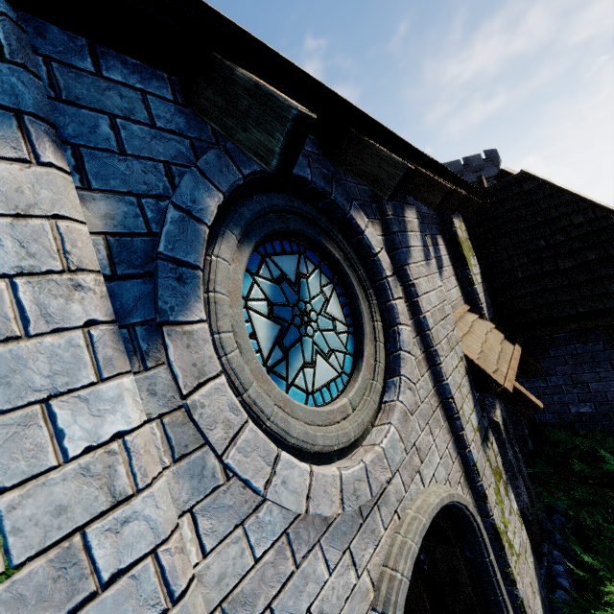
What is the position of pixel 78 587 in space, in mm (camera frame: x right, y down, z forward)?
(-615, 755, 826)

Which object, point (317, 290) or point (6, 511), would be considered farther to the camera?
point (317, 290)

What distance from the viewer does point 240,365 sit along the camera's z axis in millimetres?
1624

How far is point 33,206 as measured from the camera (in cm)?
97

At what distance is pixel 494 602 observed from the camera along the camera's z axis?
2855 millimetres

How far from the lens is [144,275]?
1.29 m

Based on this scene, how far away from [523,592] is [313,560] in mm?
3393

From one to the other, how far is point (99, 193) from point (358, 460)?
2.02m

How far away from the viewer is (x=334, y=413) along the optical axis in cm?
216

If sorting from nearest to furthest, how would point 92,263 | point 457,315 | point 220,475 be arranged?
point 92,263
point 220,475
point 457,315

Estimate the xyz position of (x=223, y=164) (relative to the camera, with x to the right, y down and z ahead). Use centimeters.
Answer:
(-48, -81, 174)

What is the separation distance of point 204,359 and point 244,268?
0.72 m

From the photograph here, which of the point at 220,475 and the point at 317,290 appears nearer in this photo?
the point at 220,475

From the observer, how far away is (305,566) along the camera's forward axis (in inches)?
59.0

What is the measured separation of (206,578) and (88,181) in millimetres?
1605

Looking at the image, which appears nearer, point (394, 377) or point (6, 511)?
point (6, 511)

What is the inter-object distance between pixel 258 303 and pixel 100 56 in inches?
56.6

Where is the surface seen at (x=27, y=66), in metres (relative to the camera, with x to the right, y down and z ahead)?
(-0.98, -0.84, 1.08)

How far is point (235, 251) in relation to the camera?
6.14 ft

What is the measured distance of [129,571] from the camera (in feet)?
3.00

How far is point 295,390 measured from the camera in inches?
82.7

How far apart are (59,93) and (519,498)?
6.47 meters

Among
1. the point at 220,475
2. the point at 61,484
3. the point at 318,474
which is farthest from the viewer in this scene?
the point at 318,474
